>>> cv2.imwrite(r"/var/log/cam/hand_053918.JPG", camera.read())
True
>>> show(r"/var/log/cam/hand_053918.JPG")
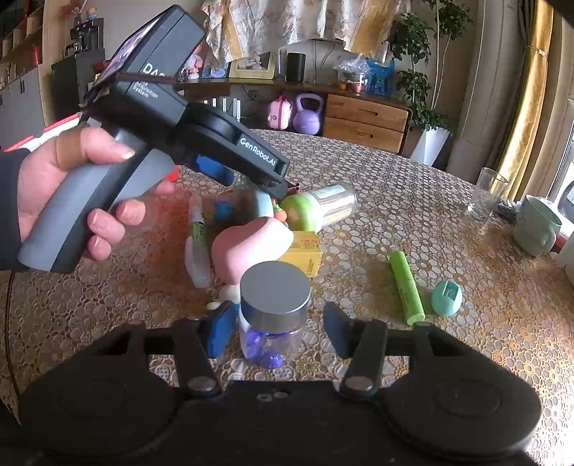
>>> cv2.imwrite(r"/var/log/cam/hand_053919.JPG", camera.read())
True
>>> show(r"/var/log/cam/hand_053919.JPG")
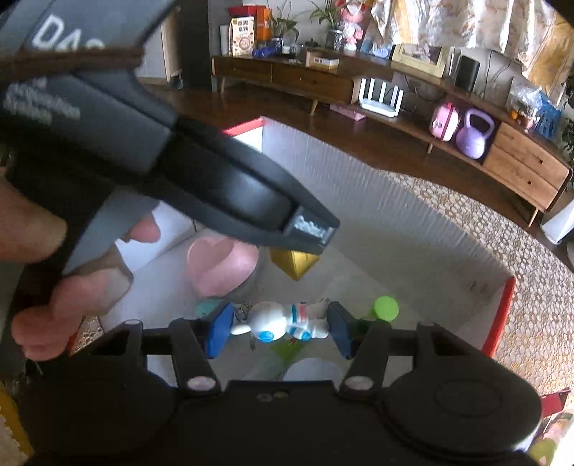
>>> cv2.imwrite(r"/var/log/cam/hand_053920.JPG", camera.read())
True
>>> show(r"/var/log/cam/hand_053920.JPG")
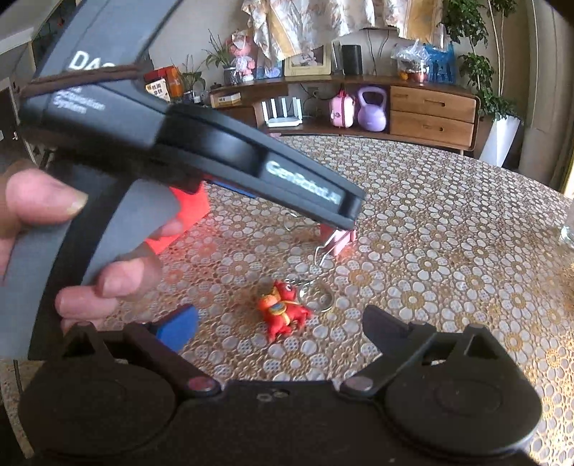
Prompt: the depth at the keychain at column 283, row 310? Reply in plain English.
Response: The photo places the keychain at column 283, row 310 at a depth of 0.180 m.

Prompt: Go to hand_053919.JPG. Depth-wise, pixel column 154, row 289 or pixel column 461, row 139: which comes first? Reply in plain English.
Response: The nearer to the camera, of pixel column 154, row 289 and pixel column 461, row 139, is pixel column 154, row 289.

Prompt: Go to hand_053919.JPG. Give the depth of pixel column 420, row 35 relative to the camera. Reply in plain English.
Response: In camera coordinates, pixel column 420, row 35 has a depth of 1.011 m.

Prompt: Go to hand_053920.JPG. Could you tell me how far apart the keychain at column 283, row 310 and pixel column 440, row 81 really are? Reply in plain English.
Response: Measured in 3D, the distance from the keychain at column 283, row 310 to pixel column 440, row 81 is 1.749 m.

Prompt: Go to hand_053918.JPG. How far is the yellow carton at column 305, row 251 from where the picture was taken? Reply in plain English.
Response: The distance from the camera to the yellow carton at column 305, row 251 is 0.215 m.

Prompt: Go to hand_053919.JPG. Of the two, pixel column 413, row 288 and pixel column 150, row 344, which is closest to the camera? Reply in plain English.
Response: Comparing pixel column 413, row 288 with pixel column 150, row 344, the nearer to the camera is pixel column 150, row 344.

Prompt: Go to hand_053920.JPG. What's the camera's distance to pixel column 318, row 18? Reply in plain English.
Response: The photo places pixel column 318, row 18 at a depth of 1.176 m.

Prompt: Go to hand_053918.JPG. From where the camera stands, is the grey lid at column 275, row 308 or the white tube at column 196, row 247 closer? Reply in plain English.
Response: Weighing the grey lid at column 275, row 308 against the white tube at column 196, row 247 for camera distance, the nearer is the grey lid.

